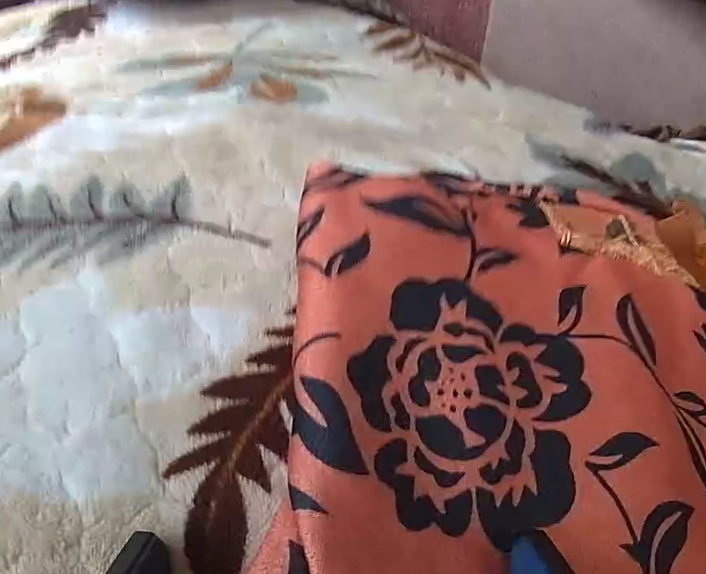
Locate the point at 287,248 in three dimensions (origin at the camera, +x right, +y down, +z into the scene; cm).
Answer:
(-2.4, -1.4, 18.1)

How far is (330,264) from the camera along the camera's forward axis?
0.147 meters

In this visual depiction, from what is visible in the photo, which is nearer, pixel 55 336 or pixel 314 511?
pixel 314 511

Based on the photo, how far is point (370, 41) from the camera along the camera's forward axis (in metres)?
0.369

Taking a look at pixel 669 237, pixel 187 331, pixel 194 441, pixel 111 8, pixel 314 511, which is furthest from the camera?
pixel 111 8

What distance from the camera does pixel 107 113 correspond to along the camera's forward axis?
0.245m

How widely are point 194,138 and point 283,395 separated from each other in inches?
5.83

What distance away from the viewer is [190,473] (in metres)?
0.114

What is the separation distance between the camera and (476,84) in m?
0.362

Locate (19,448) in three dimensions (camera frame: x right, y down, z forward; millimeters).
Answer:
(-91, 39, 108)

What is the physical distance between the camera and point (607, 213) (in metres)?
0.219

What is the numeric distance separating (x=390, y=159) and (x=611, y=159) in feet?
0.605

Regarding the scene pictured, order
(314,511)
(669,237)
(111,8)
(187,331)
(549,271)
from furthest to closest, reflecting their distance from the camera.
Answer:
(111,8) → (669,237) → (549,271) → (187,331) → (314,511)

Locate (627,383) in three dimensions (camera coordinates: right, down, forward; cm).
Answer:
(8.3, 2.5, 13.3)

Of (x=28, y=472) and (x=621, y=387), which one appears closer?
(x=28, y=472)

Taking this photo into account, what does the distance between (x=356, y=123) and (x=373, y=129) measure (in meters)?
0.010

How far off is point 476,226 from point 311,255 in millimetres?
69

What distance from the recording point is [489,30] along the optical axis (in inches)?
15.80

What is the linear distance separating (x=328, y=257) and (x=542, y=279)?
74 millimetres

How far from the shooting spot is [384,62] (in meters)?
0.351

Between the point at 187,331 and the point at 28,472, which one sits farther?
the point at 187,331

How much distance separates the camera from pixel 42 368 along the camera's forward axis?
0.128 metres

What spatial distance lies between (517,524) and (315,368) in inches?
2.42
